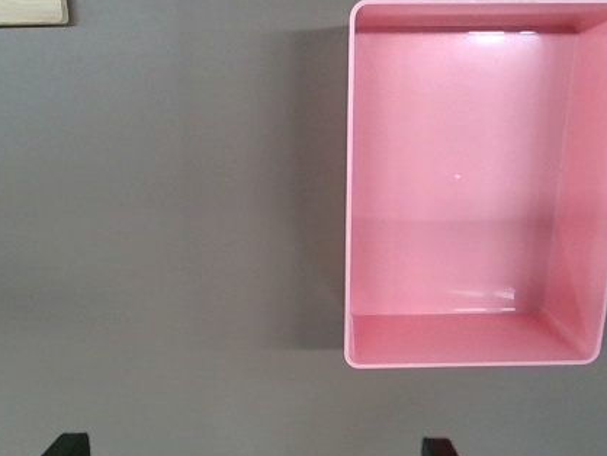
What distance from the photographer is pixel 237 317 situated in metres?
0.614

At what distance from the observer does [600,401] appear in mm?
650

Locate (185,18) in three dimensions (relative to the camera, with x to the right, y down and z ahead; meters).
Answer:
(-0.112, -0.199, 0.537)

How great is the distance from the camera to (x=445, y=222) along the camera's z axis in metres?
0.591

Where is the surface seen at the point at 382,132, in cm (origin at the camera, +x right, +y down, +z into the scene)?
(7.9, -9.5, 56.7)

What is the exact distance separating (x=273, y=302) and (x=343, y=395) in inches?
5.49

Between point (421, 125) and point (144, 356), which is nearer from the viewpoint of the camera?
point (421, 125)

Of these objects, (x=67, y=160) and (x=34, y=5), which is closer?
(x=34, y=5)

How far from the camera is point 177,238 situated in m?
0.590

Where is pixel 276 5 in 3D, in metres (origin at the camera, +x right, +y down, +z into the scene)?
(-0.025, -0.211, 0.536)

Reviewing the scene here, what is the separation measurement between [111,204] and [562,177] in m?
0.466

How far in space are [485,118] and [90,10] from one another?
397 millimetres

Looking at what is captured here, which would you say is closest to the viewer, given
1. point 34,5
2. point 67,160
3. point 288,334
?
point 34,5

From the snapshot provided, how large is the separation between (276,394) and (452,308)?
0.723 ft

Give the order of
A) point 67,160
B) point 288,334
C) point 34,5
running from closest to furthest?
point 34,5, point 67,160, point 288,334

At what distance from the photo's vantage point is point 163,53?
0.544 meters

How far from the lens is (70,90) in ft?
1.806

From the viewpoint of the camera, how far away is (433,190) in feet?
1.911

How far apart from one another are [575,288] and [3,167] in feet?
1.926

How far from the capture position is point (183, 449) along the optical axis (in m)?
0.654

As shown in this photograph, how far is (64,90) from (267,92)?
199 millimetres

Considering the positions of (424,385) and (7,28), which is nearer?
(7,28)

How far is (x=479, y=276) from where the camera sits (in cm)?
60.7
